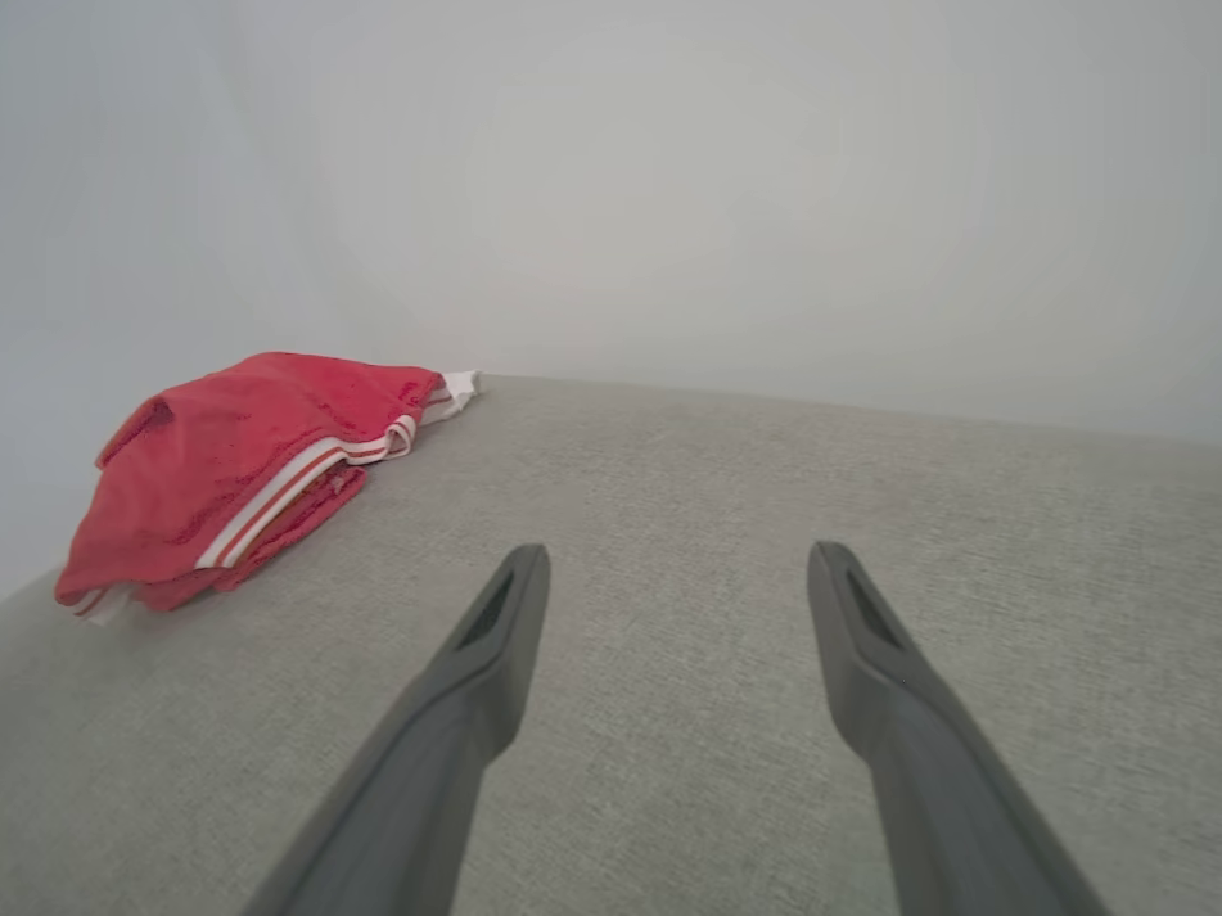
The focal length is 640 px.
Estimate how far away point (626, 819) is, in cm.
18.7
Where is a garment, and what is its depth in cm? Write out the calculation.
Pixel: (234, 458)
Edges: (190, 382), (302, 535)
Span in pixels = sqrt((302 - 190)^2 + (535 - 382)^2) = 190 px
Physical span ≈ 9.9 cm
Distance from the camera = focal length * physical span / span in pixels = 640 * 9.9 / 190 = 33.3 cm
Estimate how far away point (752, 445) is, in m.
0.354
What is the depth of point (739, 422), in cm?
37.8
